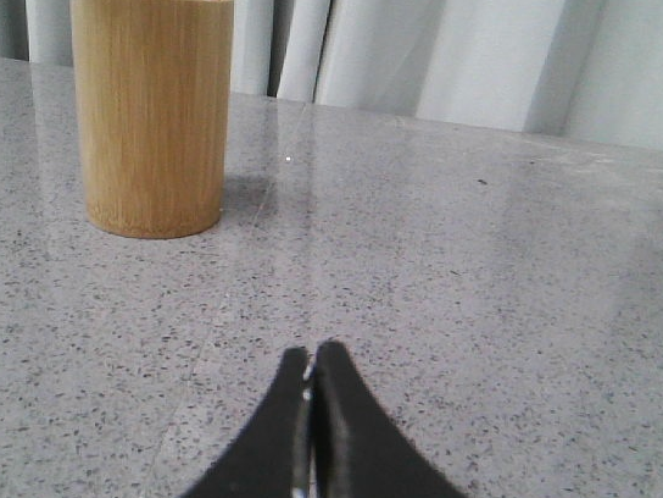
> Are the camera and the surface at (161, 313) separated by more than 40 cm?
no
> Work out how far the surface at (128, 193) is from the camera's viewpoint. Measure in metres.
0.318
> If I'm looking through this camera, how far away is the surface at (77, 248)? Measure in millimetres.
313
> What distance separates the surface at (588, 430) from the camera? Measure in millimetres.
243
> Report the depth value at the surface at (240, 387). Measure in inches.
9.3
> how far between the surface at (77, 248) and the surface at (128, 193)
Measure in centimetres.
3.9
